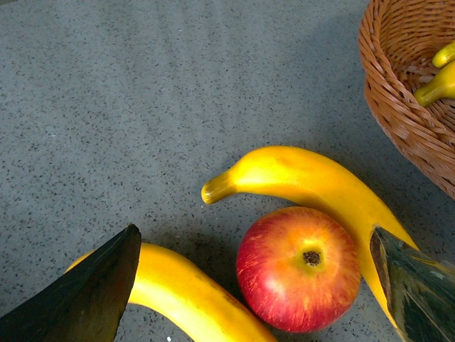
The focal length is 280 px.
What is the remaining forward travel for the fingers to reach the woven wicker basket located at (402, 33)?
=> around 24.1 cm
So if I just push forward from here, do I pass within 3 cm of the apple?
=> no
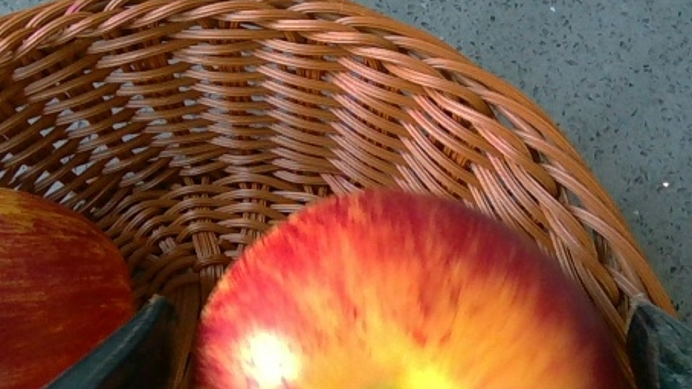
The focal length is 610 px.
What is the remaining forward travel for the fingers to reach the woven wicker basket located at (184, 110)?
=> around 10.4 cm
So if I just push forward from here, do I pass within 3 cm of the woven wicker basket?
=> no
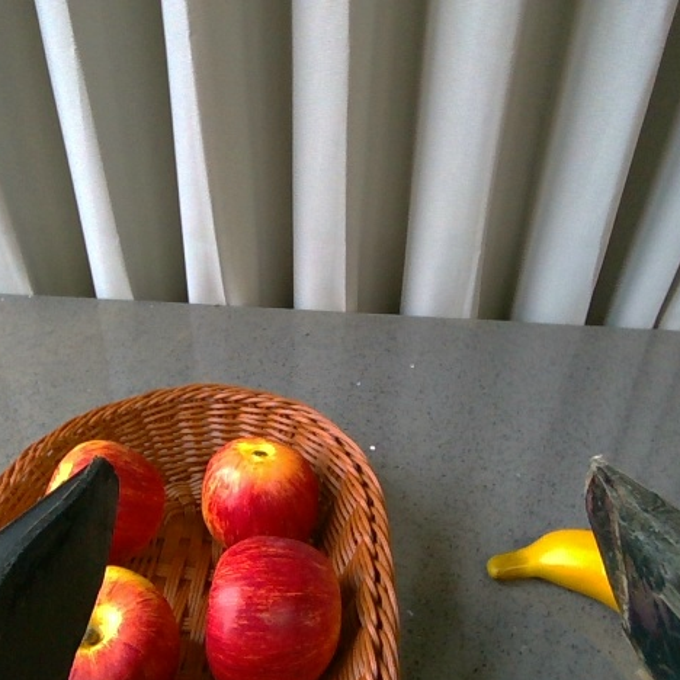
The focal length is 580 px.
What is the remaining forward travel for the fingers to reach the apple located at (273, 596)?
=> around 9.3 cm
